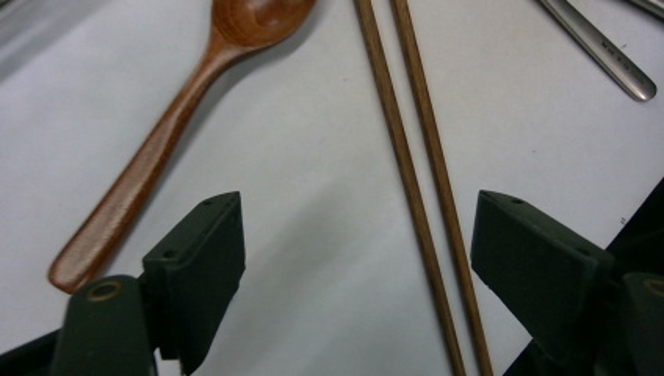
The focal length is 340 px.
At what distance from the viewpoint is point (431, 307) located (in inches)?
5.85

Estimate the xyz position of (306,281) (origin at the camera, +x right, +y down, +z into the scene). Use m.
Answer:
(-0.011, 0.040, 0.145)

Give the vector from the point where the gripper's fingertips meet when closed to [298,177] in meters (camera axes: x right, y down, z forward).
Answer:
(-0.024, -0.012, 0.037)

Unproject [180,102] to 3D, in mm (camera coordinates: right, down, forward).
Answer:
(-61, -35, 138)

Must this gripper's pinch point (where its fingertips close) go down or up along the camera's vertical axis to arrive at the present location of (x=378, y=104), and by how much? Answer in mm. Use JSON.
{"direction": "up", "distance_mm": 47}

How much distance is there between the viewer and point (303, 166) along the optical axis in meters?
0.151

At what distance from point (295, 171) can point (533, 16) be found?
0.476 feet

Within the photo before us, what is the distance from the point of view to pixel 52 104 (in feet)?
0.471

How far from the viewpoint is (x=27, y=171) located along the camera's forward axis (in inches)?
5.48

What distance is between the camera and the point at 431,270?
0.488 feet

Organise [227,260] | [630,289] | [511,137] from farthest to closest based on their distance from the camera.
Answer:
1. [511,137]
2. [227,260]
3. [630,289]

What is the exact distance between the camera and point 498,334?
150 mm

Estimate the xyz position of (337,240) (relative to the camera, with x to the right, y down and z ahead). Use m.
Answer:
(0.002, 0.023, 0.148)

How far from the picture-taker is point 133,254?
139 mm

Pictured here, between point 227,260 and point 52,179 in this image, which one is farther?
point 52,179

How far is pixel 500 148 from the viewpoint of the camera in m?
0.161

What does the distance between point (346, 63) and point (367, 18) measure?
0.023 m

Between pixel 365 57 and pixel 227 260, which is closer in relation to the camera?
pixel 227 260

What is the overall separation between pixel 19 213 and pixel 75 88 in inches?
2.22

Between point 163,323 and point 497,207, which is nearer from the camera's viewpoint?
point 163,323

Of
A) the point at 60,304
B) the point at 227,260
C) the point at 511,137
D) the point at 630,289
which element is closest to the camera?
the point at 630,289

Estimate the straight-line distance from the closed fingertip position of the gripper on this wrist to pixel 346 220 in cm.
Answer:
3.7

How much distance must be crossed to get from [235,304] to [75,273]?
2.44 inches

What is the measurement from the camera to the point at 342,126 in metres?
0.155

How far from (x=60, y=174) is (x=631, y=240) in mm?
262

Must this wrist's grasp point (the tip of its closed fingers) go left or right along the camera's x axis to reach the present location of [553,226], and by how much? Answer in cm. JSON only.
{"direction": "right", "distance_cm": 4.1}

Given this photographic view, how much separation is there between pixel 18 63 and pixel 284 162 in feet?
0.394
